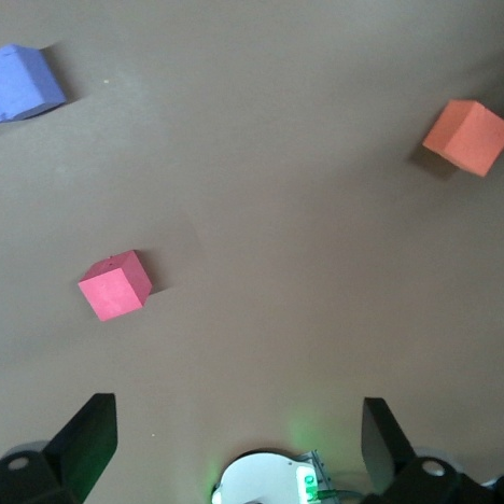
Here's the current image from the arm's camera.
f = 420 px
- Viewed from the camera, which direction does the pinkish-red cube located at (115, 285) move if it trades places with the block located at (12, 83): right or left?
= left
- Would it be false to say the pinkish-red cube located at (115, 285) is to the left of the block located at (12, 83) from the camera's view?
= yes
